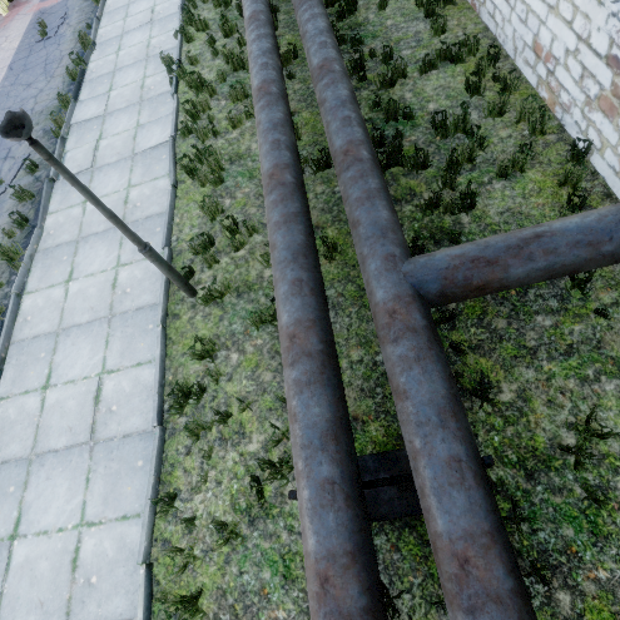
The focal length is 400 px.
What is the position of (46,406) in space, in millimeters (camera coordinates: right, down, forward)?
(-4006, 1440, 6104)

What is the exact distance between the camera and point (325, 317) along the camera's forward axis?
4.28 meters

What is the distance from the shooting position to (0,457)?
592cm

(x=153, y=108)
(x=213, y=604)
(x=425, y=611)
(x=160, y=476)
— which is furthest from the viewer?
(x=153, y=108)

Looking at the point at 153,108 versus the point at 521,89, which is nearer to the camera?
the point at 521,89

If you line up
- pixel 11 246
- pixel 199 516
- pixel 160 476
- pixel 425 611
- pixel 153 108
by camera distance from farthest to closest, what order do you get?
pixel 153 108, pixel 11 246, pixel 160 476, pixel 199 516, pixel 425 611

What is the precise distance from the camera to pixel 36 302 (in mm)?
7180

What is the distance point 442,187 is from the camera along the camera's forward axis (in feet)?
19.5

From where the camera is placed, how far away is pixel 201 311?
6.16 metres

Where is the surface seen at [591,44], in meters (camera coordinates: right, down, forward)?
(3.49, -3.31, 4.84)

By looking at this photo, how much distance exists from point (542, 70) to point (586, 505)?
5.97 metres

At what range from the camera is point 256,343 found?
18.6 ft

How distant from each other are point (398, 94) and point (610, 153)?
3606 millimetres

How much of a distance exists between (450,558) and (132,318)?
17.8 feet

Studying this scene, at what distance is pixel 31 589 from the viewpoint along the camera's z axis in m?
4.99

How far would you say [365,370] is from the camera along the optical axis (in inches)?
201

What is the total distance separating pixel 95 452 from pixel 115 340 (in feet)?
5.49

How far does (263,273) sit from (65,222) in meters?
4.85

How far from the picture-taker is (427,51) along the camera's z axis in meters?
7.49

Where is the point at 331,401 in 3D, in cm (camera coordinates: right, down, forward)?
(19, 83, 379)

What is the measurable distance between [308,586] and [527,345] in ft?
11.2

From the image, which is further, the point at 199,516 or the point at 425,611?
the point at 199,516
